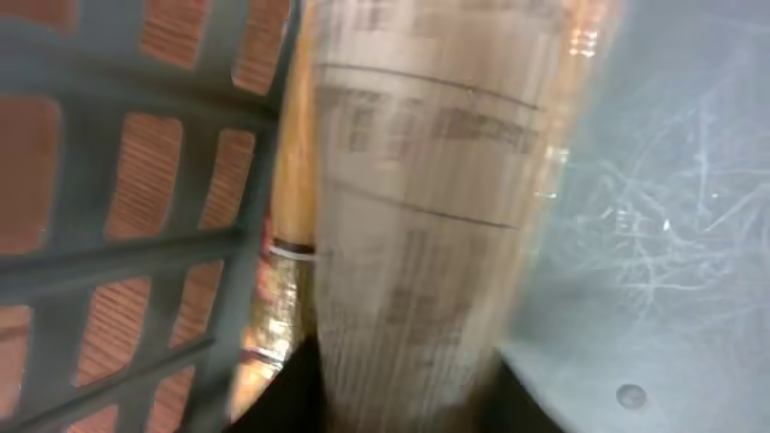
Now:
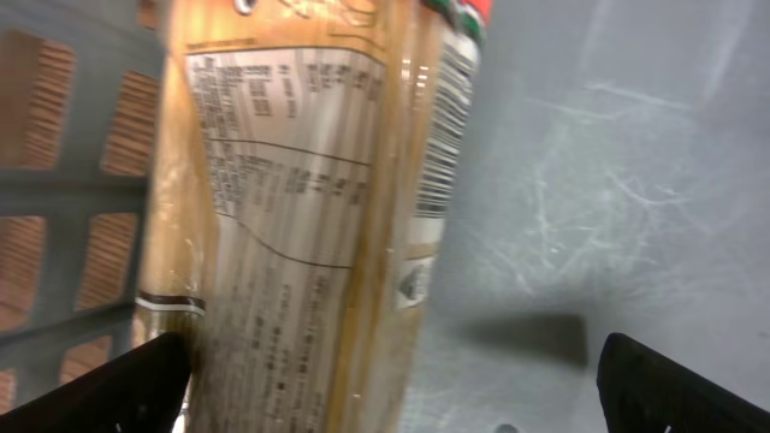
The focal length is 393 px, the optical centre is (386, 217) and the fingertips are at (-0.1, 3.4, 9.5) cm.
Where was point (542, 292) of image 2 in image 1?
[692, 242]
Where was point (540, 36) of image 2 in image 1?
out of view
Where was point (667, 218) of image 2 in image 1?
out of view
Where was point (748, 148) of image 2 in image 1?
out of view
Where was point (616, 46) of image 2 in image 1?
out of view
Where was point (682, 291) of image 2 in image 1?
out of view
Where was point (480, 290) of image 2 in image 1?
[618, 236]
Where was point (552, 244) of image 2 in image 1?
[713, 188]
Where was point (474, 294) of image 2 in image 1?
[610, 240]
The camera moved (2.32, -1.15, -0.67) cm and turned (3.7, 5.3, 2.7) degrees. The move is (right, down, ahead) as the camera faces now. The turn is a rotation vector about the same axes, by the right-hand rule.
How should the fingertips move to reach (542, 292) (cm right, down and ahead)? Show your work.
Same point in image 1: (692, 242)
Lens distortion: small
With the camera's turn undone = (692, 242) rotated by (-3.7, -5.3, -2.7) degrees = (640, 252)
Shift in x = 640 − 542 = 98 px
Pixels from centre = 640 − 386 = 254 px
Depth = (focal length × move right − pixels from centre × move ahead) ÷ shift = (393 × 2.32 − 254 × (-0.67)) ÷ 98 = (911.76 − (-170.18)) ÷ 98 = 1081.94 ÷ 98 = 11.0 cm
Right of the camera = (x − centre x) × depth ÷ focal length = (542 − 386) × 11.0 ÷ 393 = 4.4 cm
Down from the camera = (y − centre y) × depth ÷ focal length = (292 − 217) × 11.0 ÷ 393 = 2.1 cm
Offset = (right, down, depth) − fingertips = (4.4, 2.1, 11.0) − (-0.1, 3.4, 9.5) = (4.5, -1.3, 1.5) cm
Between the fingers? no
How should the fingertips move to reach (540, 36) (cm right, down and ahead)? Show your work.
Same point in image 1: out of view, so can't triangulate
Estimated depth ≈ 10.1 cm
Right of the camera = (x − centre x) × depth ÷ focal length = (540 − 386) × 10.1 ÷ 393 = 4.0 cm
Down from the camera = (y − centre y) × depth ÷ focal length = (36 − 217) × 10.1 ÷ 393 = -4.7 cm
Offset = (right, down, depth) − fingertips = (4.0, -4.7, 10.1) − (-0.1, 3.4, 9.5) = (4.1, -8.1, 0.6) cm
Between the fingers? no
